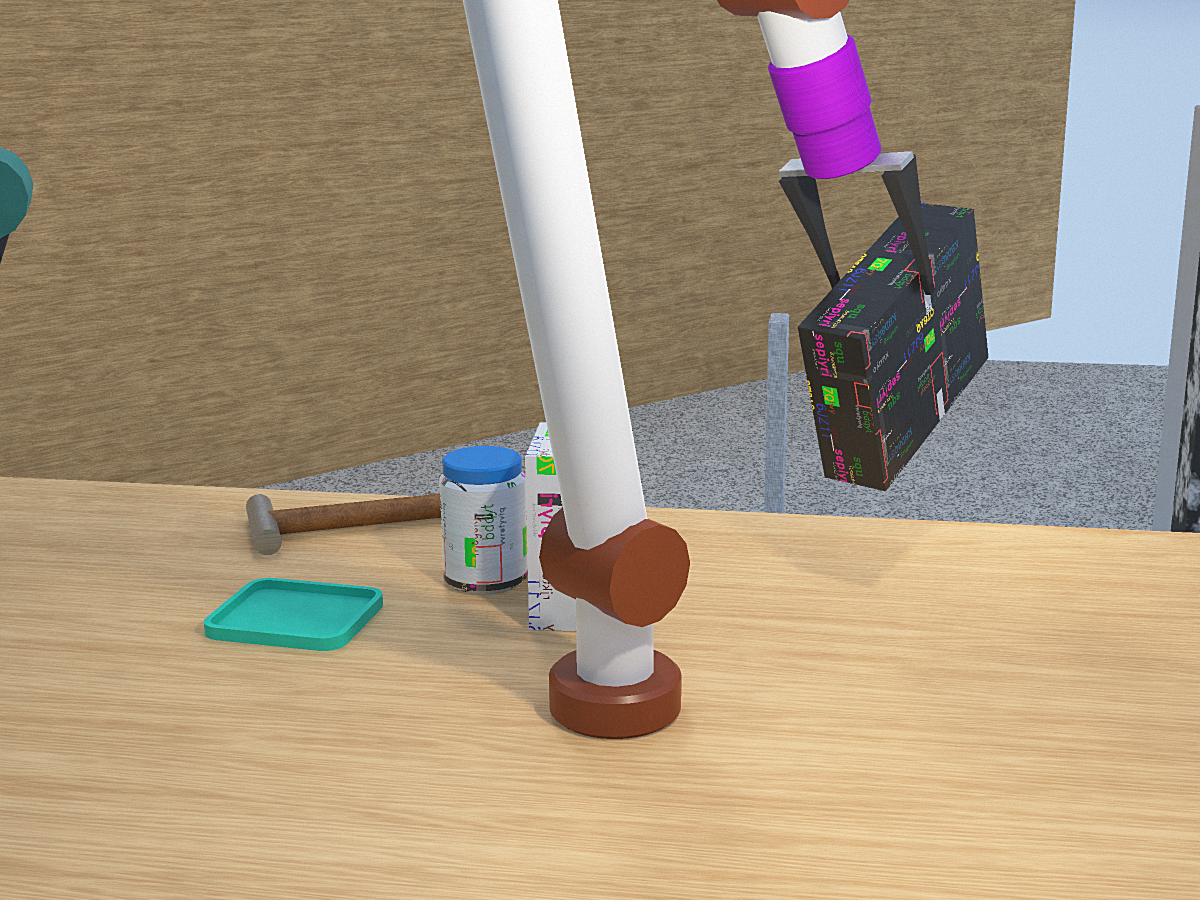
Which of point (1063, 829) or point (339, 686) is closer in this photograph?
point (1063, 829)

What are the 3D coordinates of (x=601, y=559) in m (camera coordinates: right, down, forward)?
(0.001, 0.080, 1.170)

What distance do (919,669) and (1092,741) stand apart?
0.164 m

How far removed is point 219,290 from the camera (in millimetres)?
4393

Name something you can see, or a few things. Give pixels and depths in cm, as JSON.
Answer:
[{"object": "jar", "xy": [483, 520], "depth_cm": 145.0}, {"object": "hammer", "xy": [332, 516], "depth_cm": 163.1}]

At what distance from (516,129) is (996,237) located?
5.451 metres

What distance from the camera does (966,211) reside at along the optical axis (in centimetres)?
136.4

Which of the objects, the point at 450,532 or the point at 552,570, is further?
the point at 450,532

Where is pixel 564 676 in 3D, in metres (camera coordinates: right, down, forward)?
(-0.027, 0.173, 1.233)

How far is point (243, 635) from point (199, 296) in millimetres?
3137

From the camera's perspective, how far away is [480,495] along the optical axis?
56.80 inches

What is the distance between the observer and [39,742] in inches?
47.77

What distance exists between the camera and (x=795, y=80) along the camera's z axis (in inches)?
48.08

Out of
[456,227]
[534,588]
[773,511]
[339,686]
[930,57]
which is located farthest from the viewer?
[930,57]

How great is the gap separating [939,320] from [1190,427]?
128.5 centimetres

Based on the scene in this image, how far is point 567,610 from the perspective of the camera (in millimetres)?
1392

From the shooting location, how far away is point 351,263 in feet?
15.127

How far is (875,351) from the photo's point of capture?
49.97 inches
